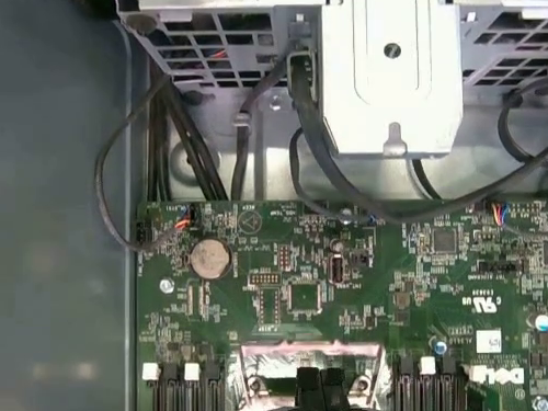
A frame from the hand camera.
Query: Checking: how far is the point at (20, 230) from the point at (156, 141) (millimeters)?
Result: 119 mm.
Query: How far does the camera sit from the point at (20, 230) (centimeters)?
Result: 14 cm.
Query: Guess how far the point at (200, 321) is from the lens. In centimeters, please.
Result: 23 cm.
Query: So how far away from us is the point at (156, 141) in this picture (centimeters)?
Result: 25 cm.
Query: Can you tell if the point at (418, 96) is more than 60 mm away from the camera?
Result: Yes.
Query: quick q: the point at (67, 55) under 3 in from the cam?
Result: No.
